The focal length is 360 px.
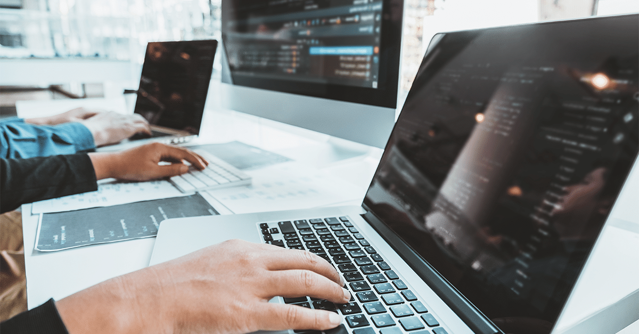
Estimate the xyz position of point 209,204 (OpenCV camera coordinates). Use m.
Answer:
(-0.18, 0.06, 0.58)

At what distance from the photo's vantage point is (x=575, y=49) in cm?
31

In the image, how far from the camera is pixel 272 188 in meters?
0.66

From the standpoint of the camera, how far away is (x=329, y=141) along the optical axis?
1020mm

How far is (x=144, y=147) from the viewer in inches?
28.2

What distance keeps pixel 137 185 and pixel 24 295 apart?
10.6 inches

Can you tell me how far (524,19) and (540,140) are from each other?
42cm

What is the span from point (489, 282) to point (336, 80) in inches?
22.5

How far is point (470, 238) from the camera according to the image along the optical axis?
0.33 m

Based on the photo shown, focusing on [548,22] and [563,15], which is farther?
[563,15]

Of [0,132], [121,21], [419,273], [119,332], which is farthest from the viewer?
[121,21]

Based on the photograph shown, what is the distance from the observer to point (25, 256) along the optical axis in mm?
410

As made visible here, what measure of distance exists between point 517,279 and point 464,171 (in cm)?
13

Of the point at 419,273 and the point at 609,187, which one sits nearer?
the point at 609,187

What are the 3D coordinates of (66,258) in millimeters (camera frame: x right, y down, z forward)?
(-284, 103, 409)

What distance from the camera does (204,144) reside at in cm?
98

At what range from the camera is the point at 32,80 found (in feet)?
6.65

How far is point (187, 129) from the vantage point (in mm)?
1030

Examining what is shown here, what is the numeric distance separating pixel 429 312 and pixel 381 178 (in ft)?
0.77

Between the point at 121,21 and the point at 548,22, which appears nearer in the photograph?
the point at 548,22

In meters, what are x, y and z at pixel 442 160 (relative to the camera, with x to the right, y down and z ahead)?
(0.14, -0.01, 0.41)

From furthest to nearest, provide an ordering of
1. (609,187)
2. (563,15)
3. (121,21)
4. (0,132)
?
(121,21) → (0,132) → (563,15) → (609,187)

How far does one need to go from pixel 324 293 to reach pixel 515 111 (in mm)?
240
